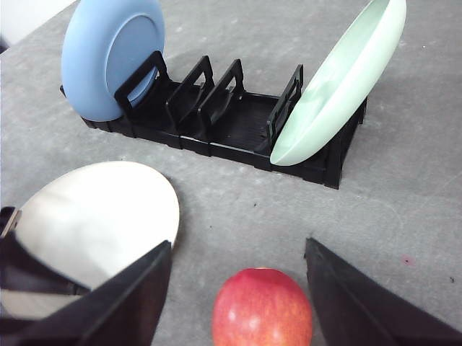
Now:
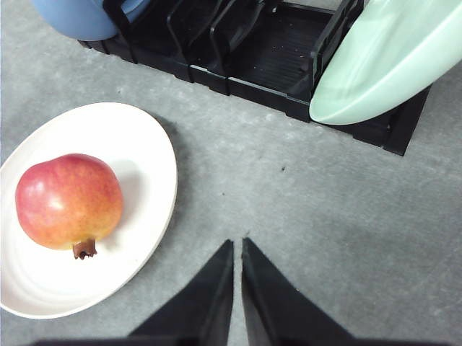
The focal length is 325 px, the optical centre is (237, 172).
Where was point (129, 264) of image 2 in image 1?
hidden
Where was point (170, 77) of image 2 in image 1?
[164, 146]
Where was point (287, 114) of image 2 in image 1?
[255, 167]
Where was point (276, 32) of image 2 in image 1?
[243, 112]
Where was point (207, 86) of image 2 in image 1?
[193, 151]
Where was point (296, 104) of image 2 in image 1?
[260, 157]
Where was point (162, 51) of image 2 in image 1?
[157, 127]
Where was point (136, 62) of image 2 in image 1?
[135, 137]
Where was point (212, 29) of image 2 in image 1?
[199, 109]
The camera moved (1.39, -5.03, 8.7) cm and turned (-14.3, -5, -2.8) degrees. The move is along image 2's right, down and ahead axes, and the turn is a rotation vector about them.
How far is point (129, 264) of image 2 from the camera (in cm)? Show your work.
Match in image 1: hidden, so can't triangulate
Depth ≈ 26.8 cm
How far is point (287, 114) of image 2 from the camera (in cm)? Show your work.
Match in image 1: (255, 167)
Lens distortion: small
With the camera's turn undone = (255, 167) rotated by (14.3, 5, 2.8) degrees = (287, 85)
Parallax in y = 85 - 114 = -29 px
Pixels from centre = 85 - 172 = -87 px
Depth = (focal length × move down - pixels from centre × move ahead) / parallax = (325 × (-5.03) - (-87) × 8.7) / (-29) = (-1634.75 - (-756.9)) / (-29) = -877.85 / (-29) = 30.3 cm
